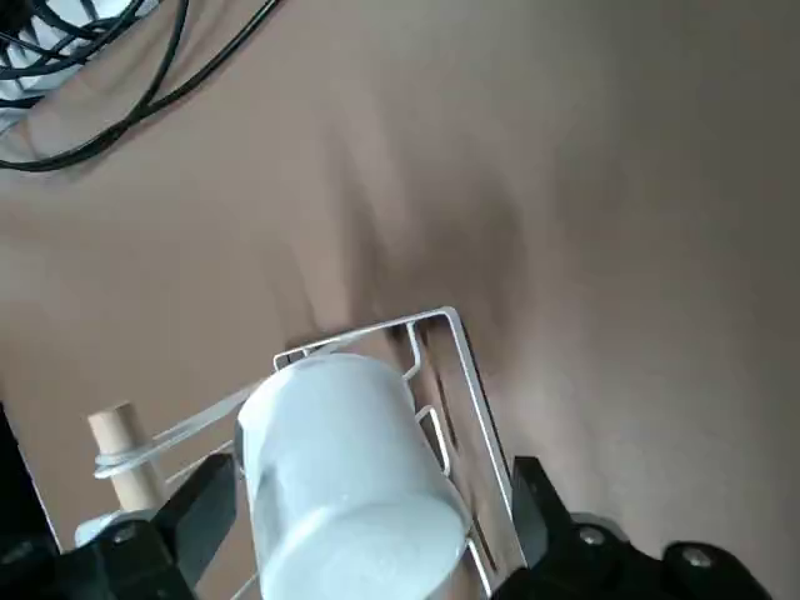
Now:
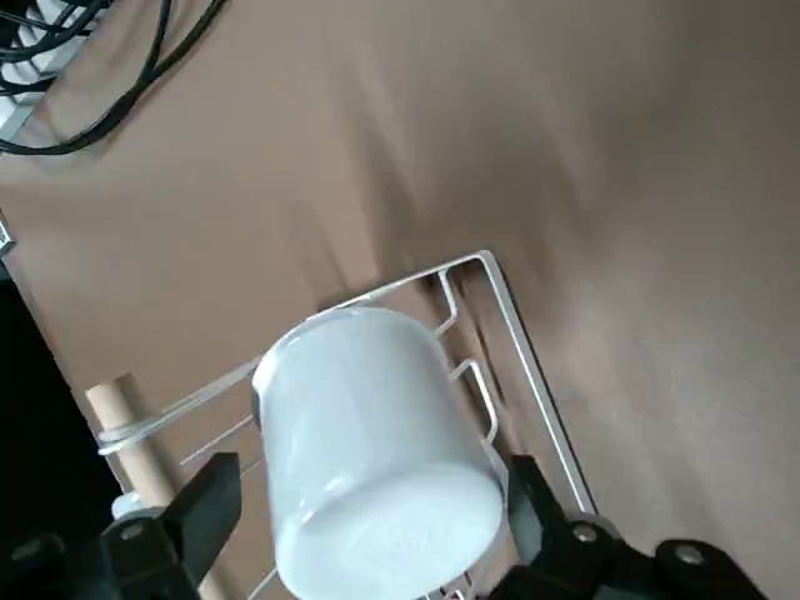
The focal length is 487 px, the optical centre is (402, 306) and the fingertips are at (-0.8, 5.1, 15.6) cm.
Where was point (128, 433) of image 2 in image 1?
[125, 458]
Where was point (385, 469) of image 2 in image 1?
[368, 500]
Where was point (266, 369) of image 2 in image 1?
[256, 407]
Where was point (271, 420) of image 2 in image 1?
[258, 455]
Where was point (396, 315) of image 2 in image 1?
[369, 362]
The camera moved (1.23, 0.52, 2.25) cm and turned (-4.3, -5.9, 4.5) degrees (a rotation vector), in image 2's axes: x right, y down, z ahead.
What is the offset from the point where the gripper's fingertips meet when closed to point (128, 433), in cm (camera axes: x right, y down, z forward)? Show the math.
Match in image 1: (125, 458)
Lens distortion: small
Corrected for the turn = (125, 458) rotated by (4.3, 5.9, -4.5) degrees = (203, 430)
Disparity in x = 203 - 128 = 75 px
Pixels from centre = 203 - 402 = -199 px
Depth = (focal length * move right - pixels from centre * move ahead) / disparity = (487 * 1.23 - (-199) * 2.25) / 75 = (599.01 - (-447.75)) / 75 = 1046.76 / 75 = 14.0 cm
Right of the camera = (x - centre x) * depth / focal length = (128 - 402) * 14.0 / 487 = -7.9 cm
Down from the camera = (y - centre y) * depth / focal length = (433 - 306) * 14.0 / 487 = 3.7 cm
From the fingertips = (right, down, depth) - fingertips = (-7.9, 3.7, 14.0) - (-0.8, 5.1, 15.6) = (-7.1, -1.4, -1.6) cm
Would closing now pinch that exact spot? no
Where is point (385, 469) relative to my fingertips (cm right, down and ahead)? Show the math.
Match in image 1: (368, 500)
Lens distortion: small
Corrected for the turn = (368, 500) rotated by (4.3, 5.9, -4.5) degrees = (432, 459)
Disparity in x = 432 - 385 = 47 px
Pixels from centre = 432 - 402 = 30 px
Depth = (focal length * move right - pixels from centre * move ahead) / disparity = (487 * 1.23 - 30 * 2.25) / 47 = (599.01 - 67.5) / 47 = 531.51 / 47 = 11.3 cm
Right of the camera = (x - centre x) * depth / focal length = (385 - 402) * 11.3 / 487 = -0.4 cm
Down from the camera = (y - centre y) * depth / focal length = (469 - 306) * 11.3 / 487 = 3.8 cm
From the fingertips = (right, down, depth) - fingertips = (-0.4, 3.8, 11.3) - (-0.8, 5.1, 15.6) = (0.4, -1.3, -4.3) cm
Would closing now pinch that exact spot? maybe
